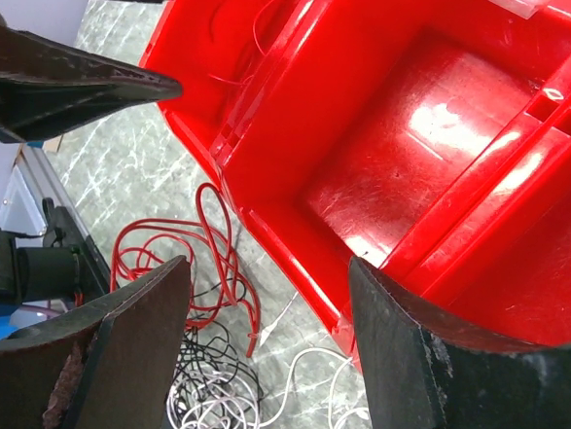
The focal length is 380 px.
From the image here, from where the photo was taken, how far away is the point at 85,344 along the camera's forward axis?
7.1cm

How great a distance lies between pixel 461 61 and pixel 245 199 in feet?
0.49

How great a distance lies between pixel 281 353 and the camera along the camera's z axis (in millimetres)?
278

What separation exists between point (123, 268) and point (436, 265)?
0.34 meters

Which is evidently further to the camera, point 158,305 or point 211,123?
point 211,123

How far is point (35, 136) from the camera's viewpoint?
180 millimetres

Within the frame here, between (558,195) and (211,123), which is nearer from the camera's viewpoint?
(558,195)

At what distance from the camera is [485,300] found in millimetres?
199

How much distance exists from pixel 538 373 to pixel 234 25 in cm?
30.4

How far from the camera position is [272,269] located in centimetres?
28.9

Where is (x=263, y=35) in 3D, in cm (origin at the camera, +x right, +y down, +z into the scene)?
(-1.8, -14.3, 30.6)

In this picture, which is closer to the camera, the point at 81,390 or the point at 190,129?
the point at 81,390

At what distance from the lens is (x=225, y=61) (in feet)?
1.01

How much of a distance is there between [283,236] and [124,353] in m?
0.15

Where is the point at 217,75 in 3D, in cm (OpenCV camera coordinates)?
(-5.6, -11.4, 31.3)

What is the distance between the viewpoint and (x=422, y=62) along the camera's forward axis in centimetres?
22.9

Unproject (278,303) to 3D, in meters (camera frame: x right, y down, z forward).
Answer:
(-0.005, 0.066, 0.283)

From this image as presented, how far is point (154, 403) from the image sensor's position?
0.352 feet

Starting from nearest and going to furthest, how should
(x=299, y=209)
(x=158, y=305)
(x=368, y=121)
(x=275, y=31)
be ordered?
(x=158, y=305), (x=368, y=121), (x=299, y=209), (x=275, y=31)

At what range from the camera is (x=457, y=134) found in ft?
0.70

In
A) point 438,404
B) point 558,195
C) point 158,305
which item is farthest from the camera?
point 558,195

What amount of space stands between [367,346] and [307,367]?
16.2cm

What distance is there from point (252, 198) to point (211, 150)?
0.04 meters
